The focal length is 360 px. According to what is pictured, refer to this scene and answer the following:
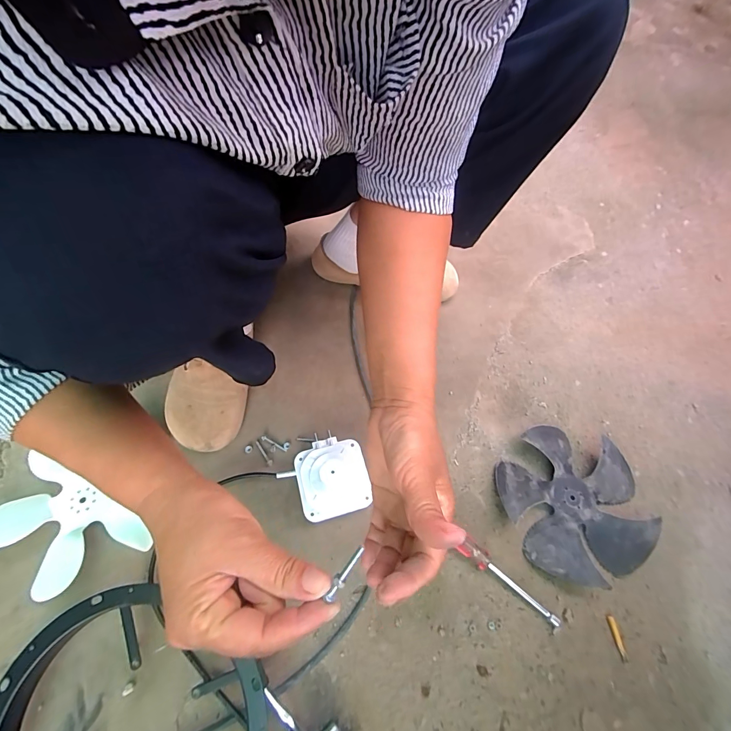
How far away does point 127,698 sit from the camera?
35.4cm

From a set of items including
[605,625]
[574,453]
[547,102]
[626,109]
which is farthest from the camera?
[626,109]

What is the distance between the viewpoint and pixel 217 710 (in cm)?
35.8

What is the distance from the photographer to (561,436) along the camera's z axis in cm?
51.3

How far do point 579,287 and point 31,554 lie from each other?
2.906 ft

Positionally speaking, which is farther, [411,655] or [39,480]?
[39,480]

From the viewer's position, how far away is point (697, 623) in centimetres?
41.4

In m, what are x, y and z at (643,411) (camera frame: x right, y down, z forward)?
(0.421, 0.069, 0.544)

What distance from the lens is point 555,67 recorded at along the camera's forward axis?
26.3 centimetres

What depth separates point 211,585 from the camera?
0.666ft

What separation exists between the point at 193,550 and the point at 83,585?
305mm

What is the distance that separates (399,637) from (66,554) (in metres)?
0.373

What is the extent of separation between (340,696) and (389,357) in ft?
1.176

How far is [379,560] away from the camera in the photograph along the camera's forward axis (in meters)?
0.259

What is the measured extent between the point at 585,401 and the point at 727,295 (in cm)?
39.2

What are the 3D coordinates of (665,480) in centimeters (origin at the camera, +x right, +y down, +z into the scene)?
(41.1, 15.7, 49.1)

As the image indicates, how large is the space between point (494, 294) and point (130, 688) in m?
0.699

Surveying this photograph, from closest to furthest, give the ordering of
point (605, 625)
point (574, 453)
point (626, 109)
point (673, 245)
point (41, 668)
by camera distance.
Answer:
point (41, 668), point (605, 625), point (574, 453), point (673, 245), point (626, 109)

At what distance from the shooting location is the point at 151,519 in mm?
224

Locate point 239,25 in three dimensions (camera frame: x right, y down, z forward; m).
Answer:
(-0.052, -0.139, 0.147)

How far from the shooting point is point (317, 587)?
0.207 m

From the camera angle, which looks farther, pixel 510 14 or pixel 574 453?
pixel 574 453
